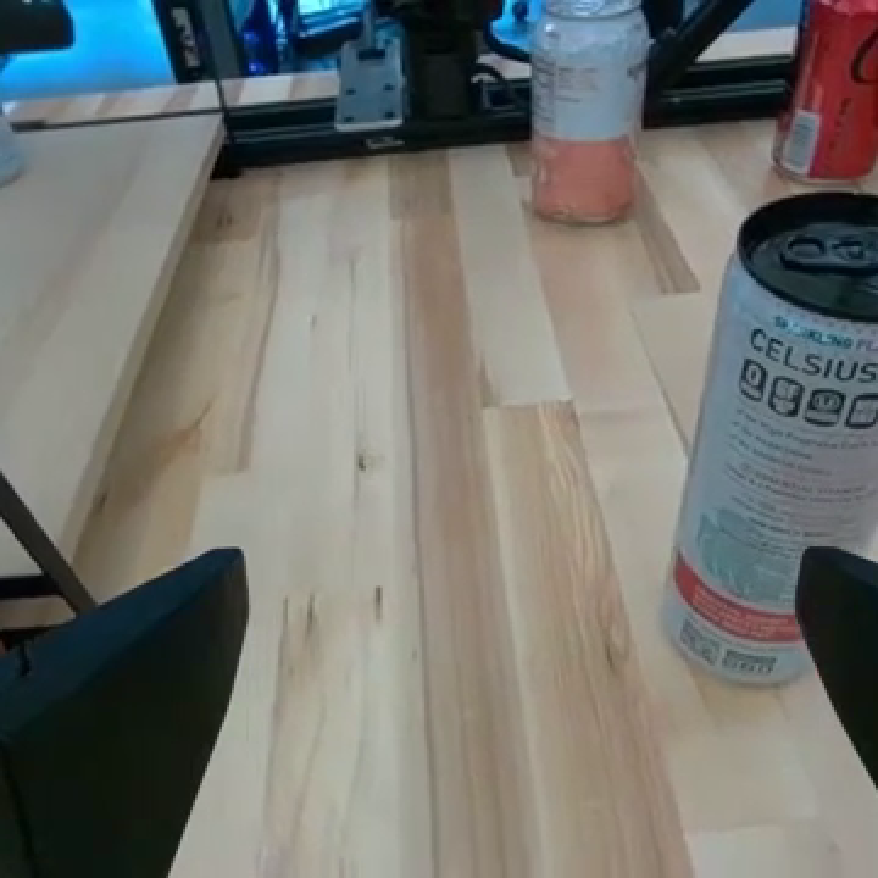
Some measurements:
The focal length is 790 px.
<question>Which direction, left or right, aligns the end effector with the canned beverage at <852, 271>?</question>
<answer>Right, as far as I can tell.</answer>
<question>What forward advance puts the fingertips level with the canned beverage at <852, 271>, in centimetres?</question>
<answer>9.5 cm or so.</answer>
